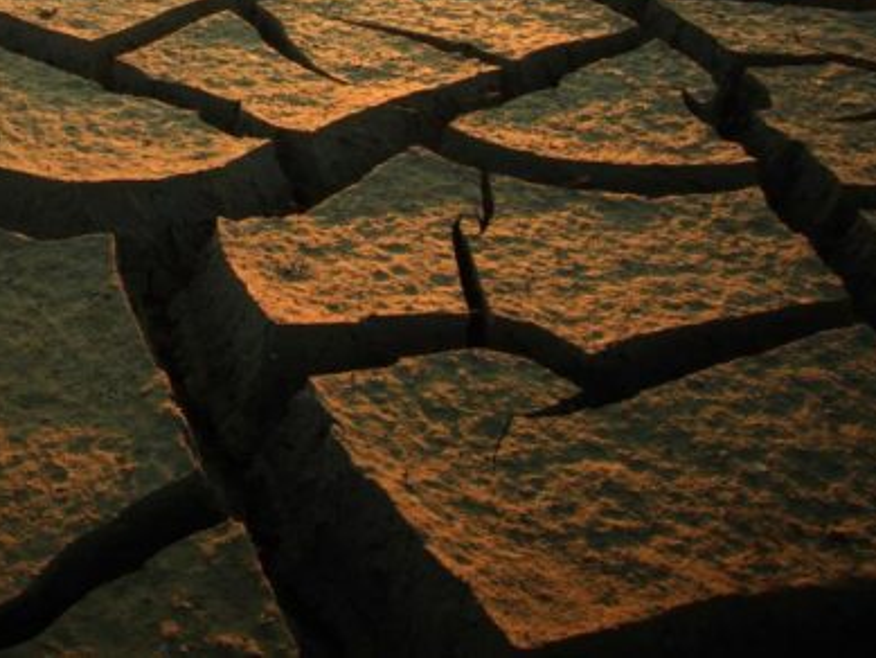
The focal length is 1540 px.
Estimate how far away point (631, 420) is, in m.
0.821
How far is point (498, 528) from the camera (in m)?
0.761
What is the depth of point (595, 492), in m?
0.783
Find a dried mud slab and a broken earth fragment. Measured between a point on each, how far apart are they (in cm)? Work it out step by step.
Dried mud slab: at (532, 303), depth ≈ 88.7 cm
Broken earth fragment: at (478, 7), depth ≈ 121.8 cm
Difference across the image ≈ 21.7 cm
Depth difference = 121.8 − 88.7 = 33.1 cm
Total distance = √(difference across the image² + depth difference²) = √(21.7² + 33.1²) = 39.6 cm
